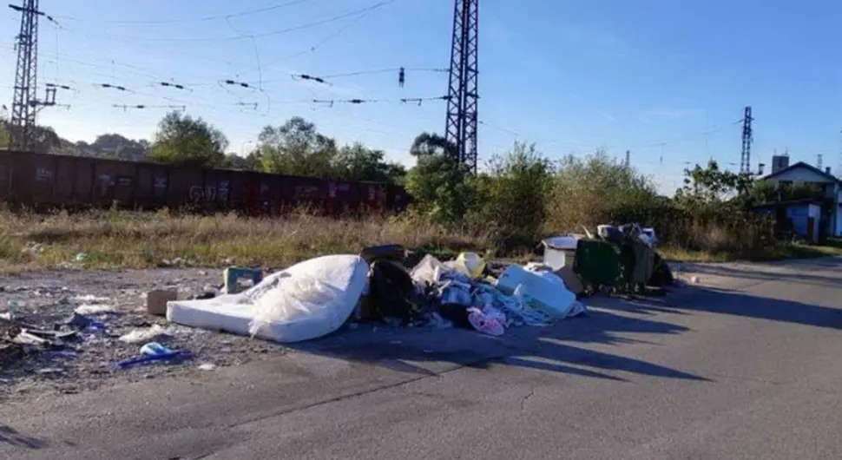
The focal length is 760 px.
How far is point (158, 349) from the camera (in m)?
7.48
